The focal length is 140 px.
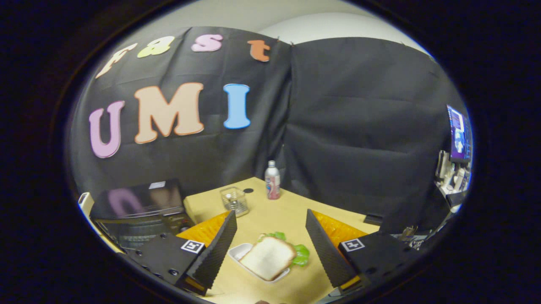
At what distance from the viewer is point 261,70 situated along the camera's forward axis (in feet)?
2.603

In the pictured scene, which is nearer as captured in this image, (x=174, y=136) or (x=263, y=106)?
(x=174, y=136)

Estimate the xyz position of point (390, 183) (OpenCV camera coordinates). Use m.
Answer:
(0.648, 0.165, 0.551)

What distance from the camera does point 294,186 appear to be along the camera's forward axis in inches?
43.29

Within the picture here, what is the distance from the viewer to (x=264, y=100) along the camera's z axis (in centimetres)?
87.4

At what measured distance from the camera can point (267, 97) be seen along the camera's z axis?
876 millimetres

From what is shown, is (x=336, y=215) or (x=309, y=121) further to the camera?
(x=309, y=121)

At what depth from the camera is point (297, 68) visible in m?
0.857

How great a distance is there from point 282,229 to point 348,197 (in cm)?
58.4

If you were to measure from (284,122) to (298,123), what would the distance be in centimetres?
12.1

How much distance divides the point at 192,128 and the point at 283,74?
2.621 feet

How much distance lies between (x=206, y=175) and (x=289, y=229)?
0.558 metres

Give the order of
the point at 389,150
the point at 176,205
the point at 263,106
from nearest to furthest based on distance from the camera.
the point at 176,205 → the point at 389,150 → the point at 263,106

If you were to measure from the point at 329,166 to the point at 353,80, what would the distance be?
64.6 centimetres

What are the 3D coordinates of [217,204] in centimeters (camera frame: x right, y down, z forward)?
(-26.2, 25.0, 57.7)

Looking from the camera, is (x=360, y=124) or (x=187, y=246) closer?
(x=187, y=246)

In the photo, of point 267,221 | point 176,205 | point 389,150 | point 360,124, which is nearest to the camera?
point 176,205

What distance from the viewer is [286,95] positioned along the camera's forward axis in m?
0.983

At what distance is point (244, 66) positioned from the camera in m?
0.703

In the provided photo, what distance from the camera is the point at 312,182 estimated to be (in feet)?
3.159

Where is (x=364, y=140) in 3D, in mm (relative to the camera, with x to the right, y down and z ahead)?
(504, -107, 644)

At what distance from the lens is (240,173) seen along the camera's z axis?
0.854 m

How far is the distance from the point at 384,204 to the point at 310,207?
0.520 meters
